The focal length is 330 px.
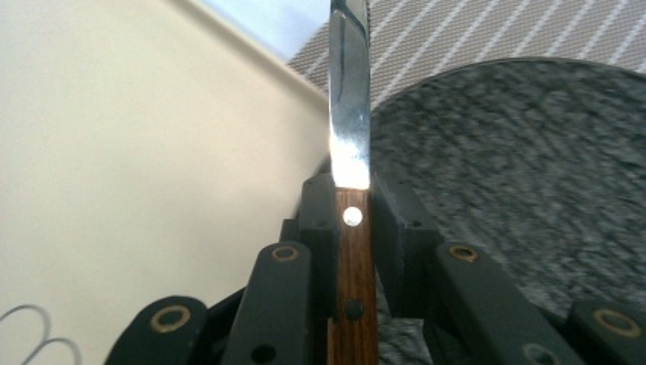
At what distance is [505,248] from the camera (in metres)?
0.14

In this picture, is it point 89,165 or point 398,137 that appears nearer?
point 398,137

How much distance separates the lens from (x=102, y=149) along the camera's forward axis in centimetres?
16.8

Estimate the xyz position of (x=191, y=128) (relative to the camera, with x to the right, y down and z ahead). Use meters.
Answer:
(-0.066, -0.027, 0.167)

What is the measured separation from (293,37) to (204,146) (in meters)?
0.07

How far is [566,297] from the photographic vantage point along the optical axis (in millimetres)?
130

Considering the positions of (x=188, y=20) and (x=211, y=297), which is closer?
(x=211, y=297)

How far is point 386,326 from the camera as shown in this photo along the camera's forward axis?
0.12 metres

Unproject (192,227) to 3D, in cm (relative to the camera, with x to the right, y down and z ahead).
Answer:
(-6.1, 2.1, 15.6)

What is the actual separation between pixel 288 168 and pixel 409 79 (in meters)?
0.07

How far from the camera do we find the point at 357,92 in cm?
9.6

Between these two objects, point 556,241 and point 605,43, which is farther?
point 605,43

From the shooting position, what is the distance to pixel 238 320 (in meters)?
0.05

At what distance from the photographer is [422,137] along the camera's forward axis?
5.56 inches

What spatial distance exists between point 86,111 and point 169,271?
98mm

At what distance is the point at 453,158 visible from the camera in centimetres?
14.1
